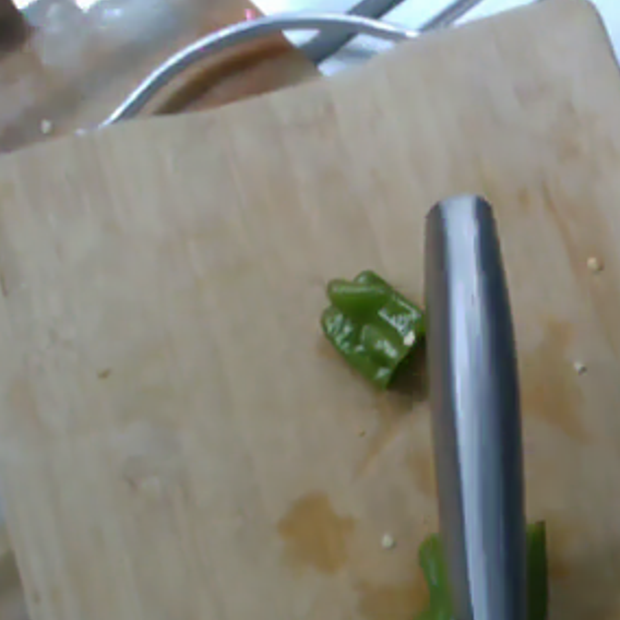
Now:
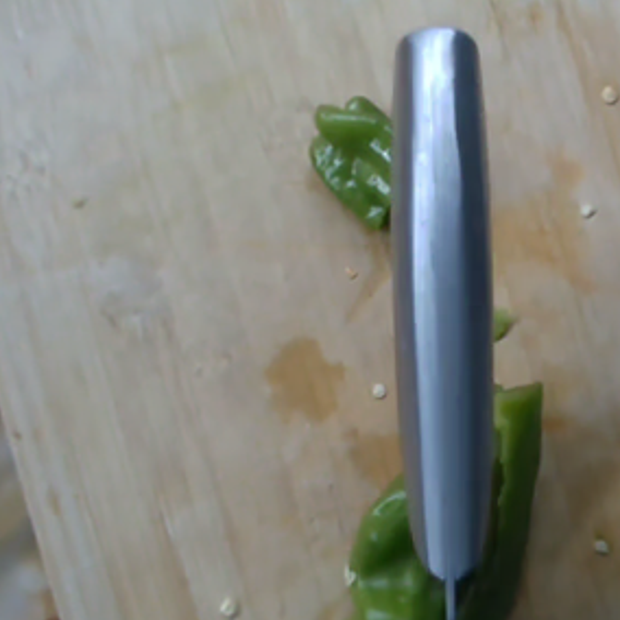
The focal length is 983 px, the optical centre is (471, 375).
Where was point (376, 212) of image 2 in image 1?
[384, 373]
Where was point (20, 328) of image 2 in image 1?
[43, 493]
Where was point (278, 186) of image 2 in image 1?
[291, 352]
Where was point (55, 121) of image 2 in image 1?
[84, 298]
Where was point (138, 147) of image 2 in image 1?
[161, 320]
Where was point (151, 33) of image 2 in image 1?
[175, 219]
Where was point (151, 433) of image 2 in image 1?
[167, 591]
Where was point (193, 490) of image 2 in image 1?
out of view
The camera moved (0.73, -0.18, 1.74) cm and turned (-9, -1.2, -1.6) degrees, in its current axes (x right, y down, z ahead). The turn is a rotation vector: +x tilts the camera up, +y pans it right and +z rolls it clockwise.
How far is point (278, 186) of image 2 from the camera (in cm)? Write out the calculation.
Match in image 1: (291, 352)
Lens distortion: small
Without the rotation = (291, 352) rotated by (9, 1.2, 1.6) degrees = (312, 191)
Disparity in x = 312 − 278 = 34 px
Pixels from centre = 312 − 471 = -159 px
Depth = (focal length × move right − pixels from centre × move ahead) ÷ disparity = (983 × 0.73 − (-159) × 1.74) ÷ 34 = (717.59 − (-276.66)) ÷ 34 = 994.25 ÷ 34 = 29.2 cm
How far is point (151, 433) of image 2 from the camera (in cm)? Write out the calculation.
Match in image 1: (167, 591)
Lens distortion: small
Without the rotation = (167, 591) rotated by (9, 1.2, 1.6) degrees = (192, 424)
Disparity in x = 192 − 151 = 41 px
Pixels from centre = 192 − 471 = -279 px
Depth = (focal length × move right − pixels from centre × move ahead) ÷ disparity = (983 × 0.73 − (-279) × 1.74) ÷ 41 = (717.59 − (-485.46)) ÷ 41 = 1203.05 ÷ 41 = 29.3 cm
